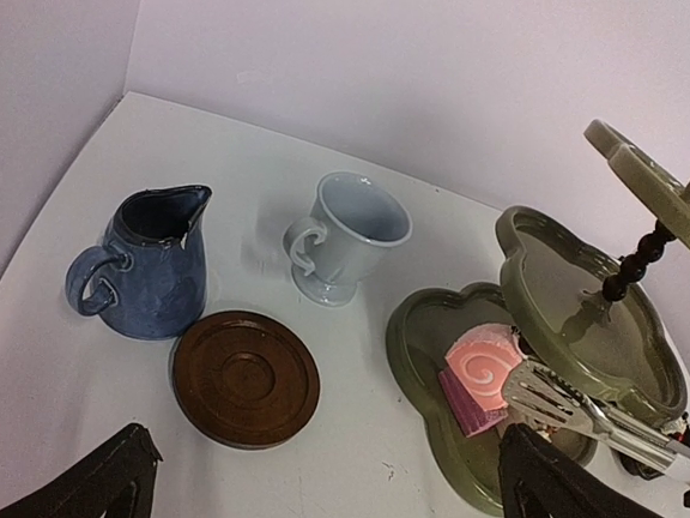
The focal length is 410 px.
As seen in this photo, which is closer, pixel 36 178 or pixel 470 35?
pixel 36 178

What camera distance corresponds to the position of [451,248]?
526 mm

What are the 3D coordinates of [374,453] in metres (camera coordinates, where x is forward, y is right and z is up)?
(0.288, 0.023, -0.150)

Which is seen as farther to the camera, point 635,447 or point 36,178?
point 36,178

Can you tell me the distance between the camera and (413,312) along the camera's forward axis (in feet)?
1.33

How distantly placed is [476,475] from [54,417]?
31.9 cm

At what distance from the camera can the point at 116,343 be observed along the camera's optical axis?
0.848ft

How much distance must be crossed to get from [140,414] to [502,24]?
23.19 inches

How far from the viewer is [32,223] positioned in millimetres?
282

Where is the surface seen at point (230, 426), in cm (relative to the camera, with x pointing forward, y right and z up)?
(25.0, -7.6, -11.3)

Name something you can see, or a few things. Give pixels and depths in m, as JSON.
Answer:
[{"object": "pink cake", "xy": [483, 375], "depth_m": 0.296}, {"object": "stand", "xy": [581, 309], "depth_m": 0.292}, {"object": "blue mug", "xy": [143, 266], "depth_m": 0.235}, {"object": "saucer", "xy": [246, 377], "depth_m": 0.281}]

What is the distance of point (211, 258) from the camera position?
0.35 metres

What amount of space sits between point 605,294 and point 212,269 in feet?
1.14

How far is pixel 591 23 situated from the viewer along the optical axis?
0.45 meters

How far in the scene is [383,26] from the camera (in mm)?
461

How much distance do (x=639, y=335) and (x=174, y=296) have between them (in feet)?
1.32

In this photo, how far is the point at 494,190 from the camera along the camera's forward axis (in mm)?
660

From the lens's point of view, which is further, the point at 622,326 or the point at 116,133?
the point at 116,133
